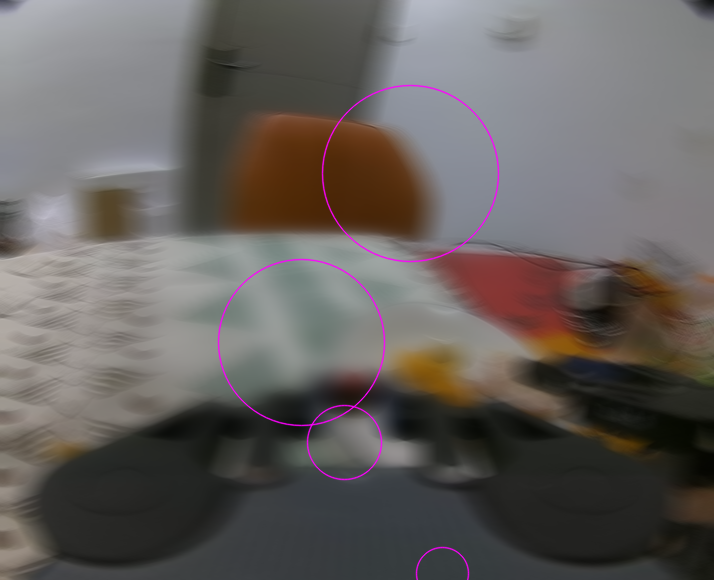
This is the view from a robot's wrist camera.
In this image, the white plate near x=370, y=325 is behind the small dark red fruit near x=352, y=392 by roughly fourteen centimetres.
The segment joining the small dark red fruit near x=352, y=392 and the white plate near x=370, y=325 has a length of fourteen centimetres.
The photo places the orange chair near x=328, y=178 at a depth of seventy-one centimetres.
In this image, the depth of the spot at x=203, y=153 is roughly one hundred thirty-one centimetres.
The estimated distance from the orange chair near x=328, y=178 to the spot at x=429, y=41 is ninety-two centimetres.
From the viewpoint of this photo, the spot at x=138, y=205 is one hundred twenty-eight centimetres away.
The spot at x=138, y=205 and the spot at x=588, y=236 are one hundred seventy-two centimetres apart.
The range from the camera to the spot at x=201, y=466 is six centimetres.
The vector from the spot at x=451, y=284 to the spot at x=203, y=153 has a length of one hundred thirty-seven centimetres.
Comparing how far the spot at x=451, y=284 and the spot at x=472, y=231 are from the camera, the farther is the spot at x=472, y=231.
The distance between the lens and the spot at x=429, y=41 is one hundred three centimetres.
